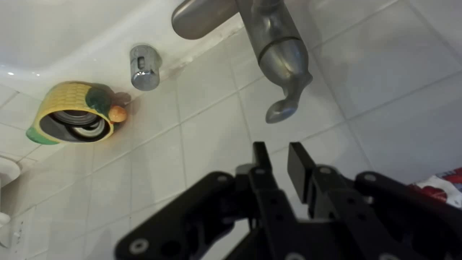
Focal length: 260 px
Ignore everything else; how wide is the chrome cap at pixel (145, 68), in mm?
46 millimeters

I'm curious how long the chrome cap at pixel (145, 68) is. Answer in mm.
77 millimeters

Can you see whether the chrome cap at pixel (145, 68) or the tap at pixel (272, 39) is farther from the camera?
The chrome cap

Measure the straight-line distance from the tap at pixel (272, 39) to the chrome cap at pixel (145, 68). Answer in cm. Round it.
22 centimeters

